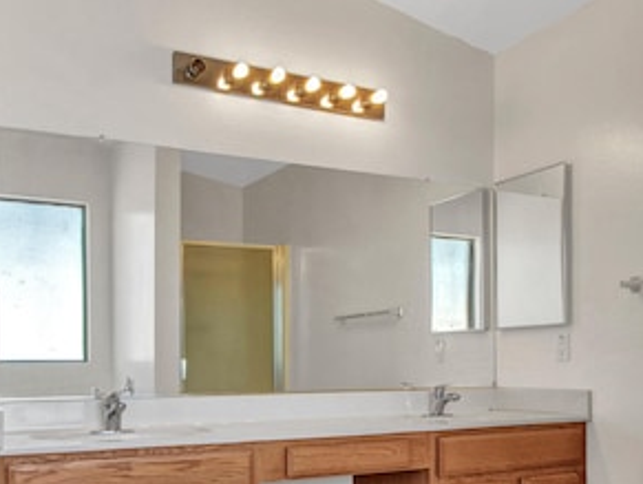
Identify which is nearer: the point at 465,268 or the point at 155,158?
the point at 155,158

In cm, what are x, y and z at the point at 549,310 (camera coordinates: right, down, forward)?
(95, 29, 319)

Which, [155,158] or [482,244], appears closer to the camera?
[155,158]

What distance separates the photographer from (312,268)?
3098mm

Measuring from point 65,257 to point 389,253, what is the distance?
4.39ft

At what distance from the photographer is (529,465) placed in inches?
112

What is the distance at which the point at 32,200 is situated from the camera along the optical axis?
2.58m

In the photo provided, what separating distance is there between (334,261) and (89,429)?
119 centimetres

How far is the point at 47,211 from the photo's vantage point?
2.61m

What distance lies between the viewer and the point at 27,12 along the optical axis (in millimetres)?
2631

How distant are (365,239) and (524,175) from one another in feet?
2.56

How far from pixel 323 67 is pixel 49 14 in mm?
1074

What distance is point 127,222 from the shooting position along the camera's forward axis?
9.12 feet

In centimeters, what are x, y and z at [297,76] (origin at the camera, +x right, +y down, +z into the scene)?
(-10, -64, 313)

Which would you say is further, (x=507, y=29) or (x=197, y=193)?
(x=507, y=29)

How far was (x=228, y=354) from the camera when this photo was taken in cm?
289

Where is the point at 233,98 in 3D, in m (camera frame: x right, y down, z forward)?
(-0.34, -0.54, 3.02)

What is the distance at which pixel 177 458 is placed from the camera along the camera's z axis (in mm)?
2186

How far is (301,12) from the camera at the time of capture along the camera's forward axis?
3197 mm

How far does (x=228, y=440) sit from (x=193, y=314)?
2.18 feet

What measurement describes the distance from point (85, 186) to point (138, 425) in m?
0.86
